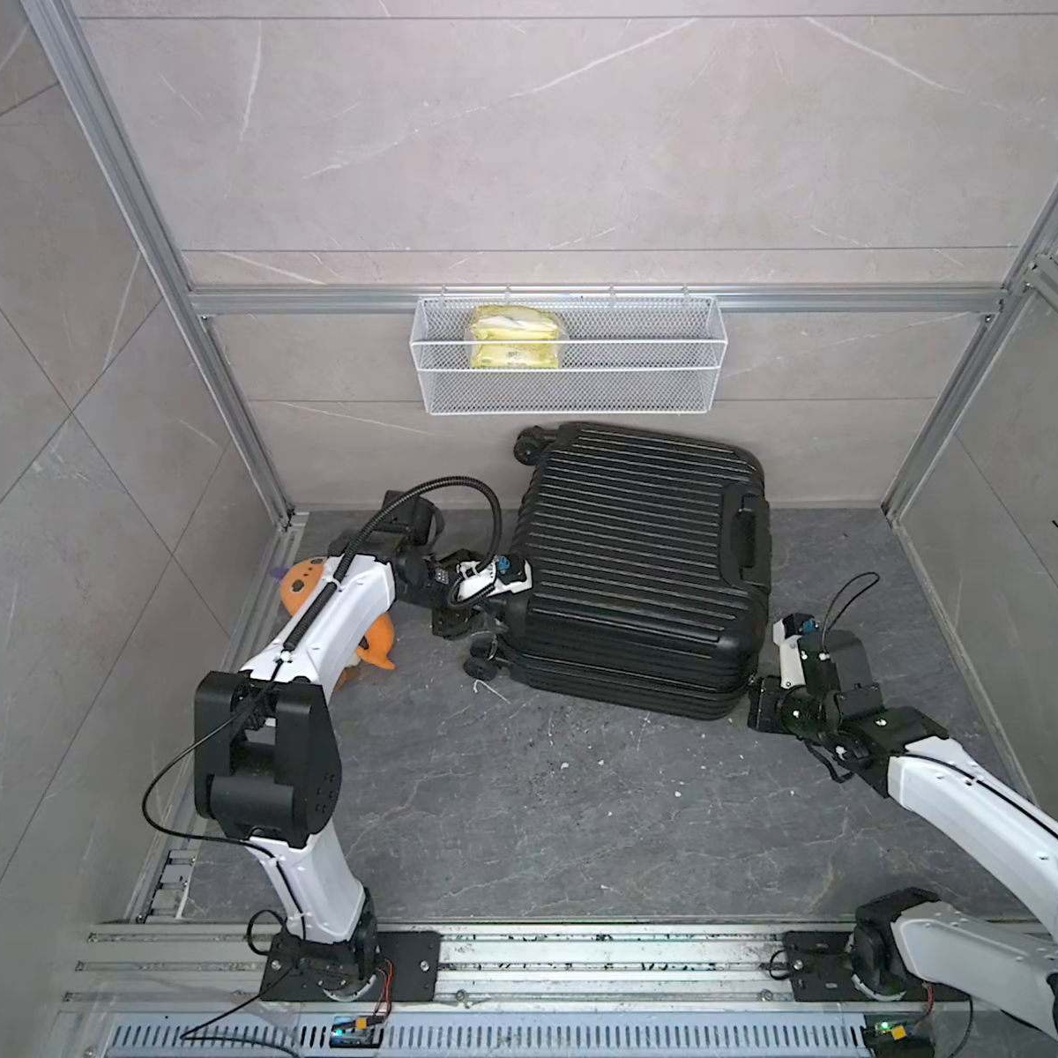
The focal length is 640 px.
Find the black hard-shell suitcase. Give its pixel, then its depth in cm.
(644, 560), 88.6 cm
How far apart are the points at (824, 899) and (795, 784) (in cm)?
14.7
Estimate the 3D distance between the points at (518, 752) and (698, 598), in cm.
34.1
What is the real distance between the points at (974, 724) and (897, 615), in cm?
20.1
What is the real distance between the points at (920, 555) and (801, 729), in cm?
67.7
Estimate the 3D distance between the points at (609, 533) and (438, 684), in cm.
35.6
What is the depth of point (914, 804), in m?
0.57
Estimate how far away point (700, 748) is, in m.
0.93
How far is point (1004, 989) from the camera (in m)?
0.52
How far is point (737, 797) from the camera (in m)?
0.89
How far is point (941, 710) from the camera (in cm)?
96.7
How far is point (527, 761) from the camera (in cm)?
92.0
